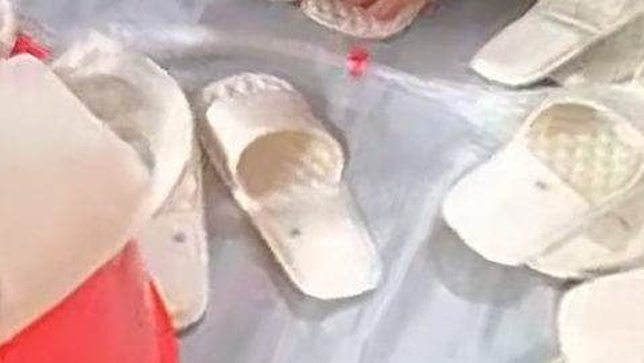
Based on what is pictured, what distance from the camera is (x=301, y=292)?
767 mm

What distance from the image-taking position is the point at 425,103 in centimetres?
90.4

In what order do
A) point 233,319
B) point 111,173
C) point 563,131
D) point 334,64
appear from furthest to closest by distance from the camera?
point 334,64, point 563,131, point 233,319, point 111,173

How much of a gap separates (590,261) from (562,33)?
0.790 feet

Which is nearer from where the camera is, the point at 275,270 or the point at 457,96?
the point at 275,270

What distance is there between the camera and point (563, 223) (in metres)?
0.812

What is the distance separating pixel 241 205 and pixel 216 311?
0.305 ft

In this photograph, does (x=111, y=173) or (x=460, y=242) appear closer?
(x=111, y=173)

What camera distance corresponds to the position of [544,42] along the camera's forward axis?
93.9 centimetres

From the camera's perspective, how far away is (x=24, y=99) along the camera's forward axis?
0.473m

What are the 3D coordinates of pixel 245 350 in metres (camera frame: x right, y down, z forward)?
(-0.055, 0.121, 0.738)

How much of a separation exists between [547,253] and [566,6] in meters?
0.269

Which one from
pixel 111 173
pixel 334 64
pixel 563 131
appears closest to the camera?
pixel 111 173

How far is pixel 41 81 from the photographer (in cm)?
47.7

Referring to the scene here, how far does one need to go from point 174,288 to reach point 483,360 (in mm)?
227

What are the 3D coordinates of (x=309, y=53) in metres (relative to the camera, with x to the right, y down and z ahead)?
(-0.012, -0.117, 0.942)

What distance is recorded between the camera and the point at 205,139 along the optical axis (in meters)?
0.822

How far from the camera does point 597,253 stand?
799mm

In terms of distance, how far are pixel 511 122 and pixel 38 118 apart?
48.1 centimetres

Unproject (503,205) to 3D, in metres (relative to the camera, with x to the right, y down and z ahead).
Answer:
(0.139, 0.019, 0.810)

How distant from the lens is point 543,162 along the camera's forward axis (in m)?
0.837

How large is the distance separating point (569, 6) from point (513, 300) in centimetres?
31.4

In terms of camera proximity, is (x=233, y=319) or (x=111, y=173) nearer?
(x=111, y=173)
